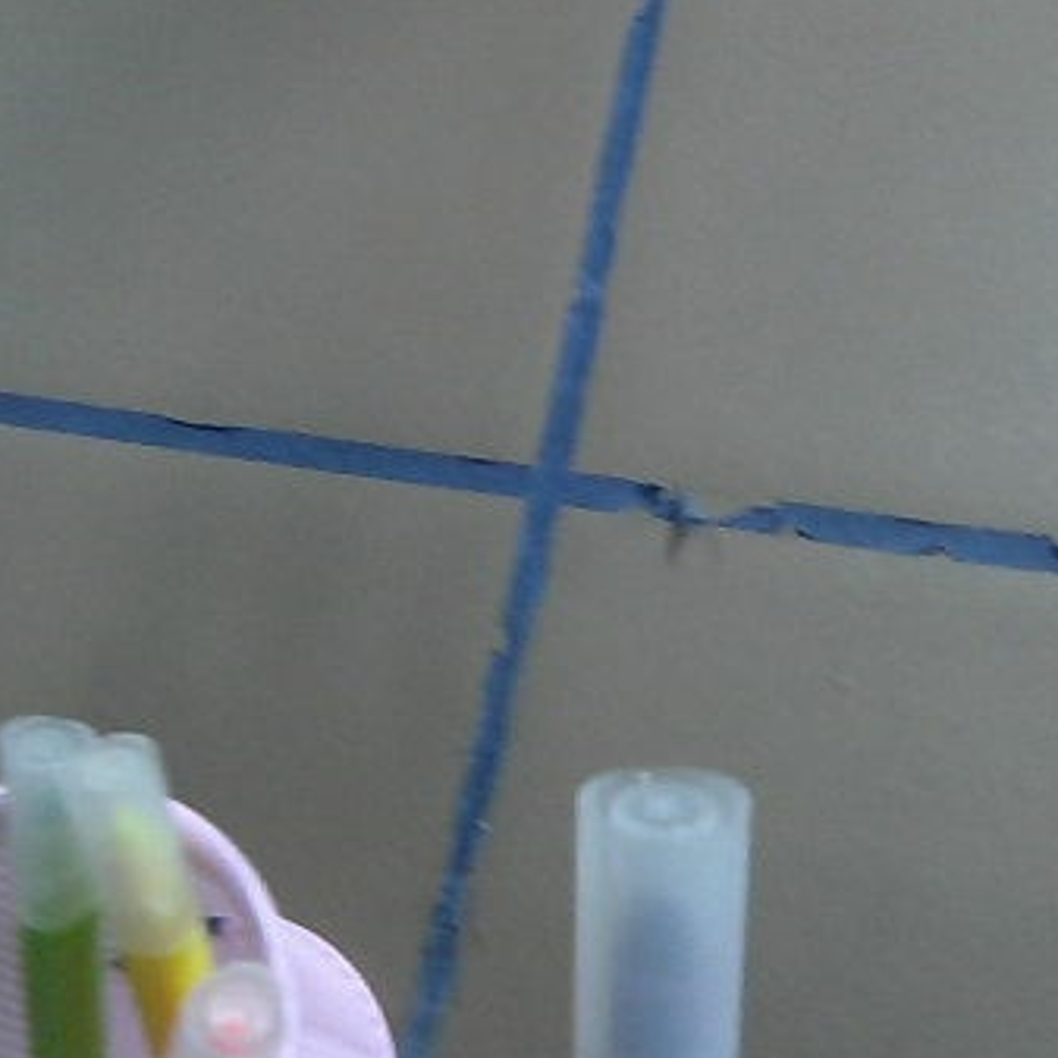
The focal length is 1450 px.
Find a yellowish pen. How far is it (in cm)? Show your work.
Position in the image: (117, 777)
Endpoints: (106, 740), (180, 1010)
Size in the image = √((180 - 106)² + (1010 - 740)²) = 280 px
Real size ≈ 4.7 cm
Depth = focal length × real size / size in the image = 1450 × 4.7 / 280 = 24.3 cm
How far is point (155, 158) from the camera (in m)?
0.447
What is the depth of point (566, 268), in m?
0.409
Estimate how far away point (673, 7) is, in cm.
44.5
